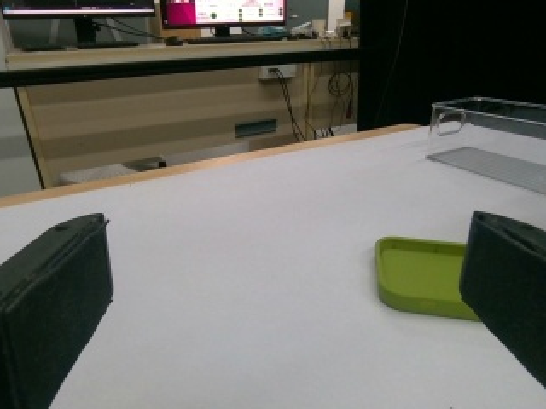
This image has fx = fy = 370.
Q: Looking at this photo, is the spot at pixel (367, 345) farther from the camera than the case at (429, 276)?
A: No
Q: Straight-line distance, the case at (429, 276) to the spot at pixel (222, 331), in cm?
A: About 15 centimeters
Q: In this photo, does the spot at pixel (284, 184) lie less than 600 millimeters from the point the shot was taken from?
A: Yes
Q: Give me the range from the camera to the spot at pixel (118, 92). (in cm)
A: About 134 centimeters
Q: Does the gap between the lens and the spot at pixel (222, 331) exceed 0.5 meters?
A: No
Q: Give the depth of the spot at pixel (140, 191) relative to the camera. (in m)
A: About 0.42 meters
